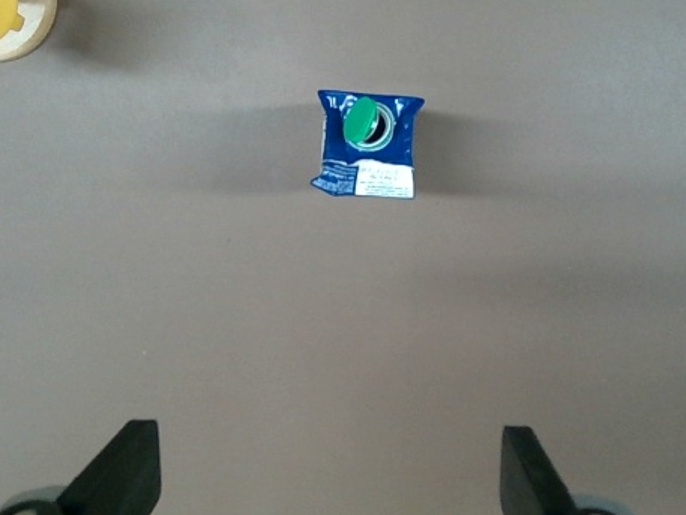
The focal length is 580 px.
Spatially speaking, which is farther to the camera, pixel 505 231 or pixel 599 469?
pixel 599 469

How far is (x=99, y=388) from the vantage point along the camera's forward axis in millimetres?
646

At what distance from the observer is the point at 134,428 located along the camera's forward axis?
5.65 inches

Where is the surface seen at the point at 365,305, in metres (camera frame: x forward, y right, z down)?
(0.615, 0.024, 0.050)

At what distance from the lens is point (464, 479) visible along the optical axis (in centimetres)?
65.6

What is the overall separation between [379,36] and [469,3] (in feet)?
0.301

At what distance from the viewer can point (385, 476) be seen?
65.8 cm

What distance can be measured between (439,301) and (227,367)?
238 millimetres

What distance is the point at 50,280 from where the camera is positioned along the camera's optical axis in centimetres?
62.1

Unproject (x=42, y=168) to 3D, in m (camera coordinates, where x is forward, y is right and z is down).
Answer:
(0.595, -0.303, -0.090)

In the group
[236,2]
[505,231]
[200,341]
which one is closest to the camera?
[236,2]

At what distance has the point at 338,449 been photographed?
653 mm

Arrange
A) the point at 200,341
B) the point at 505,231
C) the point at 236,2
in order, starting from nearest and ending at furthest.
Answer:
the point at 236,2 < the point at 505,231 < the point at 200,341

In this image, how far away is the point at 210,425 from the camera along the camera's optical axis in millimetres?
652

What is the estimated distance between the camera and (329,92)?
1.277 feet

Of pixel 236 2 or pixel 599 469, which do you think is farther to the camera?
pixel 599 469

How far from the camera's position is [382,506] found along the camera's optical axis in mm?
666

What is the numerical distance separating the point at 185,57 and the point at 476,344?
41.6 centimetres

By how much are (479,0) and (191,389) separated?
1.636ft

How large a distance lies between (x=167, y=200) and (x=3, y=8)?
22.0 centimetres

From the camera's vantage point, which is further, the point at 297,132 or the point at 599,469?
the point at 599,469

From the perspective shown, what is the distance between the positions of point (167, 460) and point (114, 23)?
1.523 ft

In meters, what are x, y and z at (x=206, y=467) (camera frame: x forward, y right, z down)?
(0.663, -0.152, 0.235)
